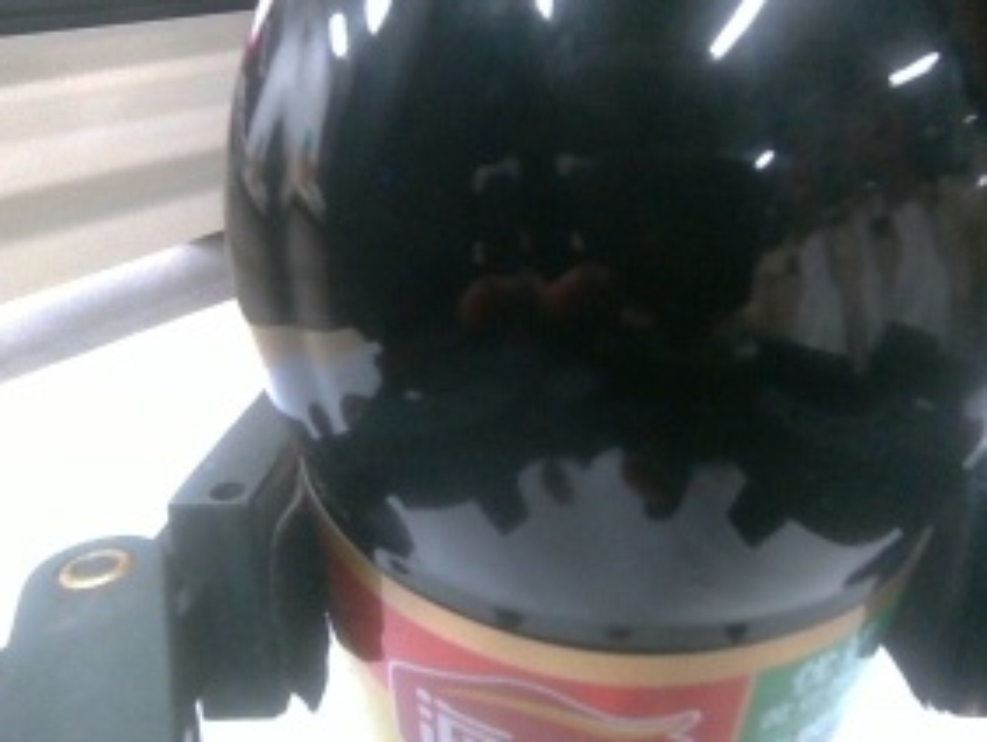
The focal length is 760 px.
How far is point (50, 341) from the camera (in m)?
1.439
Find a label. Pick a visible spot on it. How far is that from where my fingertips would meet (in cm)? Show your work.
Where the fingertips would meet: pixel (580, 411), depth ≈ 11.2 cm
Label: pixel (509, 708), depth ≈ 6.9 cm
Forward = object depth − fingertip depth = 6.9 − 11.2 = -4.3 cm
Right of the fingertips ≈ -1.1 cm
Down from the fingertips ≈ 2.5 cm
Distance = √(forward² + right² + down²) = √((-4.3)² + (-1.1)² + 2.5²) = 5.1 cm
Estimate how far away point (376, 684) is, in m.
0.079
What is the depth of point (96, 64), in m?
1.249
